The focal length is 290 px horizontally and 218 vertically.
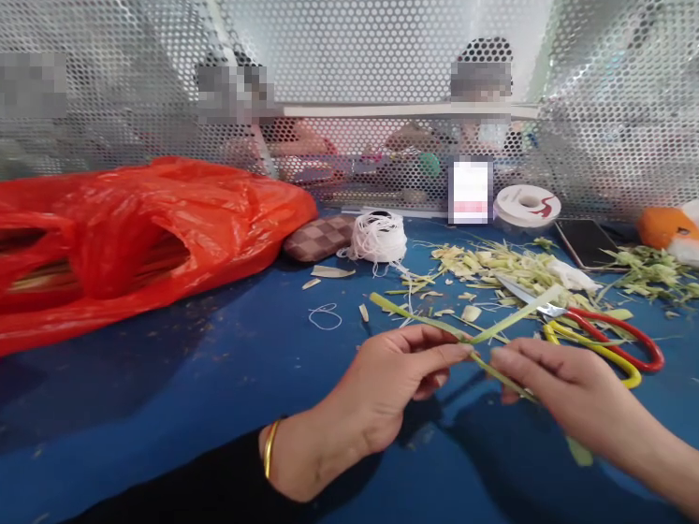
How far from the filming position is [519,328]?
12.41 inches

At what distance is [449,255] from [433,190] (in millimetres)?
253

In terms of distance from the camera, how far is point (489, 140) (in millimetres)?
929

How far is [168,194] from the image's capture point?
0.913ft

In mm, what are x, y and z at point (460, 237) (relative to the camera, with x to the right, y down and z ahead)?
(201, -58, 493)

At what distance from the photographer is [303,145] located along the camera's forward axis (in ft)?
3.564

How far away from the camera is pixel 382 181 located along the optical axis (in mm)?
650

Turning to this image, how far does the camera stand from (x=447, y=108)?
925mm

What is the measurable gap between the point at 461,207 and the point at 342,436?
0.483 m

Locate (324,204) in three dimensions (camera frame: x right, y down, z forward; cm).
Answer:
(-5.2, -17.7, 68.0)

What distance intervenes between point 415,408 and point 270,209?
0.339 m

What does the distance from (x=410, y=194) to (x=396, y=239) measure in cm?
25.1

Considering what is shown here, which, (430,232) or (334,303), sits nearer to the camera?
(334,303)

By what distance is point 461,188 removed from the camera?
1.678 ft

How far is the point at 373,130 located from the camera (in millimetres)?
1041

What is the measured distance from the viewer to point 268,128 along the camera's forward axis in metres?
1.095

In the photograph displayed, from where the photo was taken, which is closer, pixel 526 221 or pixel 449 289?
pixel 449 289

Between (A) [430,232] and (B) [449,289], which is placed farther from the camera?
(A) [430,232]

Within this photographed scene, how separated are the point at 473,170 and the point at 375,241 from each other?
0.298 metres

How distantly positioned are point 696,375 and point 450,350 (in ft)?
0.882

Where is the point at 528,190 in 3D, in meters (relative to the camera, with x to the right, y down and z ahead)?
(0.329, -0.174, 0.472)
